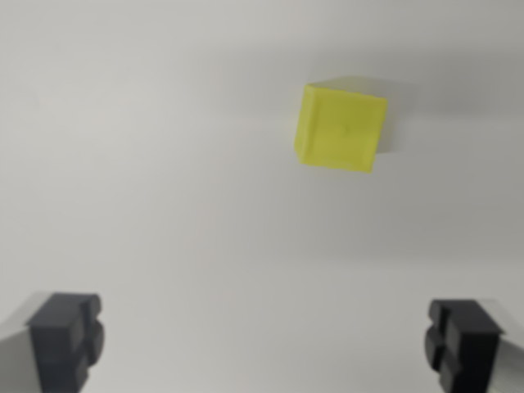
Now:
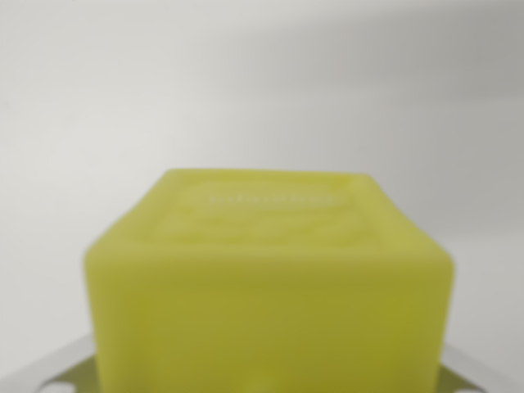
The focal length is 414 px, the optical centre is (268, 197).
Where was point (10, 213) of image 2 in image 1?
[41, 165]
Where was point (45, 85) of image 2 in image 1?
[104, 34]
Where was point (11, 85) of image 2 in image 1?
[66, 28]
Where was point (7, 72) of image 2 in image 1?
[65, 13]
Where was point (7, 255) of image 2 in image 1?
[31, 209]
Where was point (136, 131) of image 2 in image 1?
[192, 96]
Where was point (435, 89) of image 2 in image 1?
[498, 95]
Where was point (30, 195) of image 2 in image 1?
[67, 148]
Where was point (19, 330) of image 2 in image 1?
[29, 291]
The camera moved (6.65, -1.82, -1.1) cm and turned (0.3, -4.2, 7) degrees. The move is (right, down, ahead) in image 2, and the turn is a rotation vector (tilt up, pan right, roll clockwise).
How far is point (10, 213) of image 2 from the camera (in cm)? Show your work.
Match in image 1: (41, 165)
Lens distortion: small
With the camera's turn undone = (41, 165) rotated by (-0.3, 4.2, -7) degrees = (77, 193)
Parallax in x = 77 - 10 = 67 px
Pixels from centre = 77 - 268 = -191 px
Depth = (focal length * move right - pixels from centre * move ahead) / parallax = (414 * 6.65 - (-191) * (-1.1)) / 67 = (2753.1 - 210.1) / 67 = 2543 / 67 = 38.0 cm
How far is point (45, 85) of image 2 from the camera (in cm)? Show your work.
Match in image 1: (104, 34)
Lens distortion: small
With the camera's turn undone = (104, 34) rotated by (-0.3, 4.2, -7) degrees = (121, 60)
Parallax in x = 121 - 45 = 76 px
Pixels from centre = 121 - 268 = -147 px
Depth = (focal length * move right - pixels from centre * move ahead) / parallax = (414 * 6.65 - (-147) * (-1.1)) / 76 = (2753.1 - 161.7) / 76 = 2591.4 / 76 = 34.1 cm
